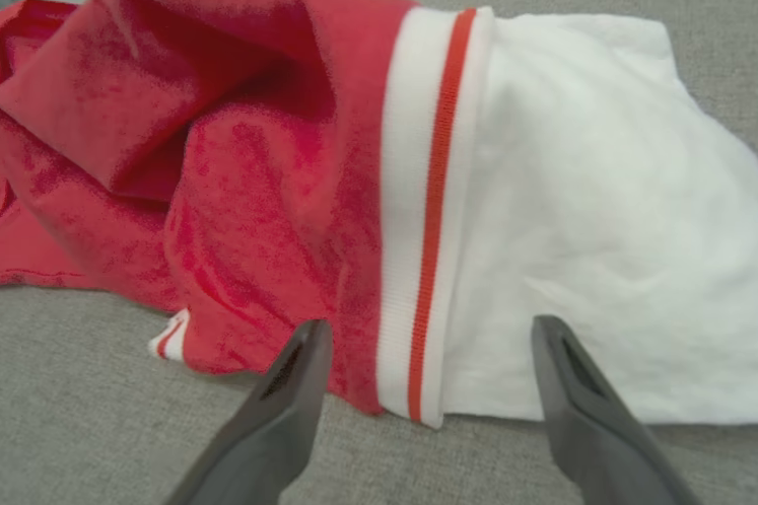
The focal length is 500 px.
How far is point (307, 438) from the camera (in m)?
0.090
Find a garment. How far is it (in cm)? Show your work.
Pixel: (277, 151)
Endpoints: (376, 411), (426, 9)
Size in pixels = sqrt((426 - 376)**2 + (411 - 9)**2) = 405 px
Physical size ~ 9.4 cm
Depth = focal length * physical size / size in pixels = 500 * 9.4 / 405 = 11.6 cm
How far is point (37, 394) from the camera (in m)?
0.174
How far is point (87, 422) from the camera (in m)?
0.161
